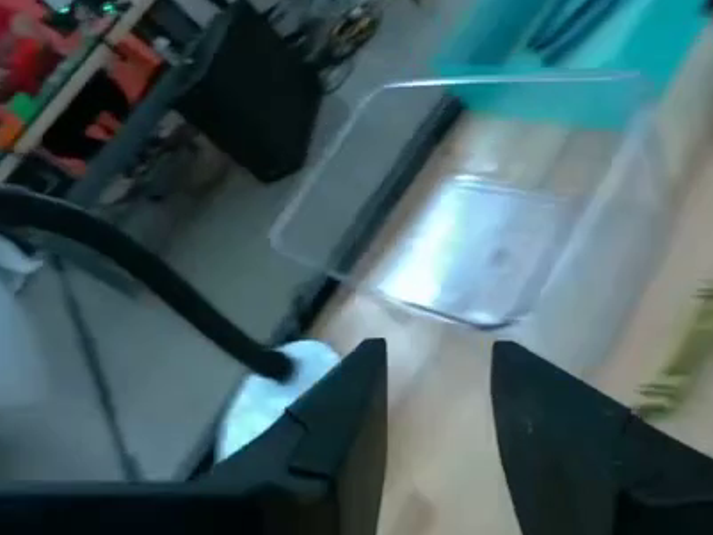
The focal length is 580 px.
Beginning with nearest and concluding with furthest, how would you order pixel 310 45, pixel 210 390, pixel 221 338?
pixel 221 338 → pixel 210 390 → pixel 310 45

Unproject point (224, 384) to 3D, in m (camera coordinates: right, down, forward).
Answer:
(-0.474, 0.425, 2.120)

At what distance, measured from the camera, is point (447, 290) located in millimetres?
429

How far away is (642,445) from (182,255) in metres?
2.946

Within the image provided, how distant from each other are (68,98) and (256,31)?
850 millimetres

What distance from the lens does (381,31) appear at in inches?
110.36

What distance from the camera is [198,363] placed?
2325 millimetres

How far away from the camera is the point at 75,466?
100.20 inches

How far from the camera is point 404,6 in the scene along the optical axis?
278.7 centimetres

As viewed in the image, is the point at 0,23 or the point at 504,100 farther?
the point at 0,23

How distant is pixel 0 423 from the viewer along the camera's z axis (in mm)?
3365

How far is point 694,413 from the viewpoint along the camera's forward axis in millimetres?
274

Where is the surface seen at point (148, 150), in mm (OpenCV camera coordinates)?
(-1109, -629, 3141)

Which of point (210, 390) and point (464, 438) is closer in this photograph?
point (464, 438)

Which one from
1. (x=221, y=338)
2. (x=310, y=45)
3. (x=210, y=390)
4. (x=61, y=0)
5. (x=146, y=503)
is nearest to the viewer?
(x=146, y=503)

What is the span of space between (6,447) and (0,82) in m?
1.869

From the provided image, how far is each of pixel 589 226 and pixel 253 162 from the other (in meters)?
2.417

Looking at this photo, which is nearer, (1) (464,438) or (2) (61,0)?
(1) (464,438)

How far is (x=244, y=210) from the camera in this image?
105.74 inches

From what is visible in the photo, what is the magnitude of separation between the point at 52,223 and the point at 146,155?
301.6cm

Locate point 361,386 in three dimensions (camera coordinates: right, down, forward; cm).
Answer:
(0.1, 1.7, 8.3)

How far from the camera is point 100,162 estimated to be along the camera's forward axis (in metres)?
2.673

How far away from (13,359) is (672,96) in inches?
17.00
